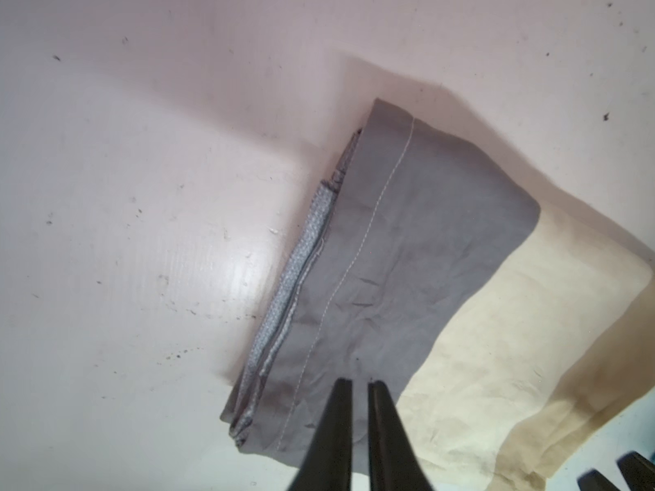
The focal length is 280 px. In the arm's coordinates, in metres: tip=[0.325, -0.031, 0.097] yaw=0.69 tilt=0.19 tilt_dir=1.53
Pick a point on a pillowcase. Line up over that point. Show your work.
Pillowcase: at (412, 277)
Where the gripper would land: (344, 296)
Error right in the picture ≈ 0.039 m
Error up in the picture ≈ 0.011 m
Picture right, in the arm's axes = (cos(yaw), sin(yaw)) = (cos(0.69), sin(0.69)) = (0.771, 0.637)
Picture up, in the arm's axes = (-sin(yaw), cos(yaw)) = (-0.637, 0.771)
Move = error right * picture right + error up * picture up = 0.039 * (0.771, 0.637) + 0.011 * (-0.637, 0.771) = (0.023, 0.033) m
Goal = tip + move = (0.325, -0.031) + (0.023, 0.033) = (0.348, 0.002) m
Length of the move = sqrt(0.023^2 + 0.033^2) = 0.040 m
Lined up already (within 0.02 m)? 0.040 >= 0.02, so no
